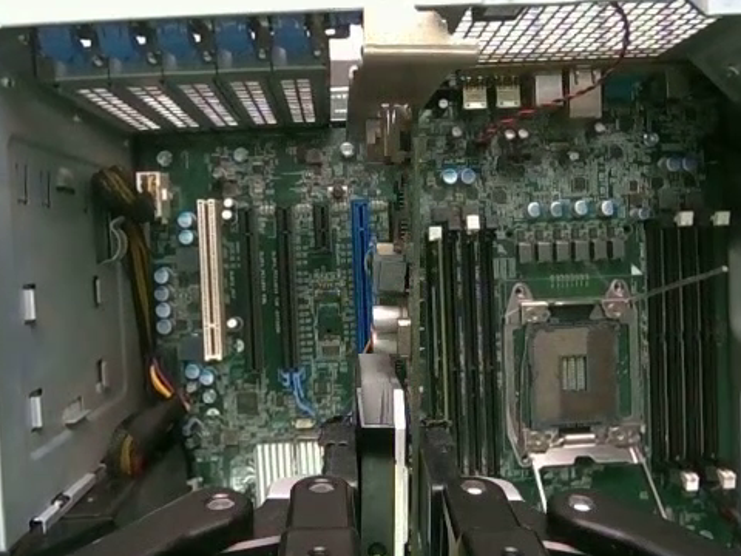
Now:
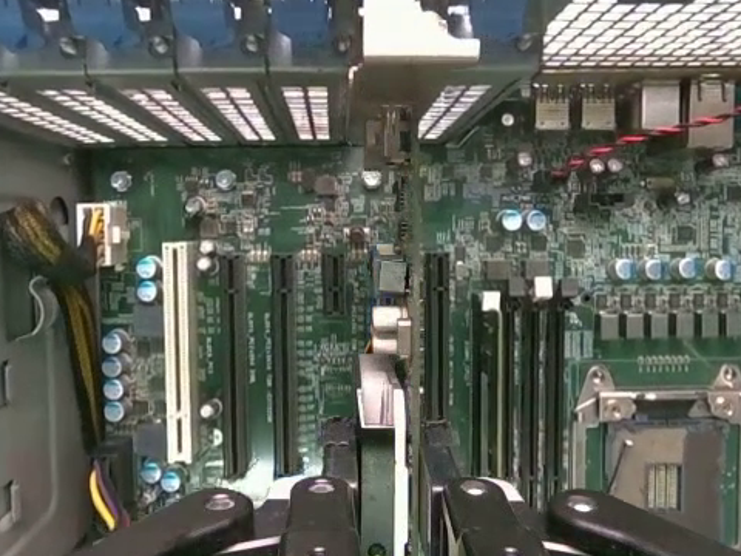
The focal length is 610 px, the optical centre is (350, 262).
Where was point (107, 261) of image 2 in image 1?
[158, 213]
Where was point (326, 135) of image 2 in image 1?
[312, 118]
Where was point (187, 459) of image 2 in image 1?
[219, 358]
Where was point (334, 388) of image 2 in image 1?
[325, 305]
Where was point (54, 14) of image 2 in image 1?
[143, 40]
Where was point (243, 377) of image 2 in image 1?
[258, 299]
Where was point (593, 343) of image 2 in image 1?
[516, 267]
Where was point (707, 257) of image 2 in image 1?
[598, 200]
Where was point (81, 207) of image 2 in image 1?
[139, 175]
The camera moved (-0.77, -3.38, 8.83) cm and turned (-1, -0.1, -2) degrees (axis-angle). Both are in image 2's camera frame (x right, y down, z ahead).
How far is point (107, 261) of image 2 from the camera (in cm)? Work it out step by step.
Match in image 1: (158, 213)
Lens distortion: small
Corrected for the turn = (158, 213) rotated by (1, 0.1, 2) degrees = (161, 196)
Shift in y = 196 - 261 = -65 px
Pixels from centre = 196 - 262 = -66 px
Depth = (focal length · move down - pixels from centre · move ahead) / shift = (610 · (-3.38) - (-66) · 8.83) / (-65) = (-2061.8 - (-582.78)) / (-65) = -1479.02 / (-65) = 22.8 cm
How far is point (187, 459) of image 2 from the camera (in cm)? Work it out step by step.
Match in image 1: (219, 358)
Lens distortion: small
Corrected for the turn = (219, 358) rotated by (1, 0.1, 2) degrees = (217, 342)
Shift in y = 342 - 459 = -117 px
Pixels from centre = 342 - 262 = 80 px
Depth = (focal length · move down - pixels from centre · move ahead) / shift = (610 · (-3.38) - 80 · 8.83) / (-117) = (-2061.8 - 706.4) / (-117) = -2768.2 / (-117) = 23.7 cm
